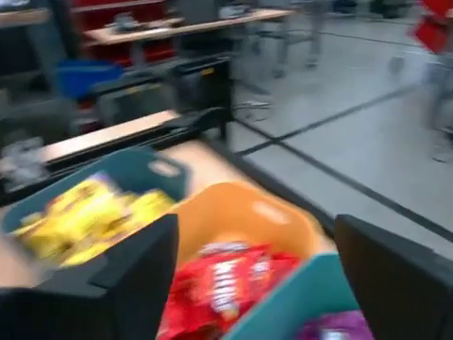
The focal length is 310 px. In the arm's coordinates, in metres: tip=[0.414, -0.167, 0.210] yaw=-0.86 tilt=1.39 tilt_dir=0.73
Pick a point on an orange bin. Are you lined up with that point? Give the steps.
Orange bin: pixel (231, 212)
Spot straight below the gripper: below the picture
Error right in the picture: about -0.027 m
Error up in the picture: about 0.216 m
Picture right, in the arm's axes = (cos(yaw), sin(yaw)) = (cos(-0.86), sin(-0.86)) = (0.652, -0.758)
Picture up, in the arm's axes = (-sin(yaw), cos(yaw)) = (0.758, 0.652)
Move = error right * picture right + error up * picture up = -0.027 * (0.652, -0.758) + 0.216 * (0.758, 0.652) = (0.146, 0.161) m
Goal = tip + move = (0.414, -0.167) + (0.146, 0.161) = (0.560, -0.006) m
Distance to move = sqrt(0.146^2 + 0.161^2) = 0.217 m
Lined up (within 0.02 m)? 0.217 >= 0.02, so no
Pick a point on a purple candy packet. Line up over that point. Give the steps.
Purple candy packet: pixel (338, 326)
Spot straight below the gripper: below the picture
Error right in the picture: about 0.063 m
Error up in the picture: about 0.074 m
Picture right, in the arm's axes = (cos(yaw), sin(yaw)) = (cos(-0.86), sin(-0.86)) = (0.652, -0.758)
Picture up, in the arm's axes = (-sin(yaw), cos(yaw)) = (0.758, 0.652)
Move = error right * picture right + error up * picture up = 0.063 * (0.652, -0.758) + 0.074 * (0.758, 0.652) = (0.097, 0.000) m
Goal = tip + move = (0.414, -0.167) + (0.097, 0.000) = (0.511, -0.167) m
Distance to move = sqrt(0.097^2 + 0.000^2) = 0.097 m
Lined up already (within 0.02 m)? 0.097 >= 0.02, so no
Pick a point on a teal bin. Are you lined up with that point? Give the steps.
Teal bin: pixel (313, 293)
Spot straight below the gripper: below the picture
Error right in the picture: about 0.047 m
Error up in the picture: about 0.096 m
Picture right, in the arm's axes = (cos(yaw), sin(yaw)) = (cos(-0.86), sin(-0.86)) = (0.652, -0.758)
Picture up, in the arm's axes = (-sin(yaw), cos(yaw)) = (0.758, 0.652)
Move = error right * picture right + error up * picture up = 0.047 * (0.652, -0.758) + 0.096 * (0.758, 0.652) = (0.103, 0.027) m
Goal = tip + move = (0.414, -0.167) + (0.103, 0.027) = (0.517, -0.140) m
Distance to move = sqrt(0.103^2 + 0.027^2) = 0.106 m
Lined up (within 0.02 m)? 0.106 >= 0.02, so no
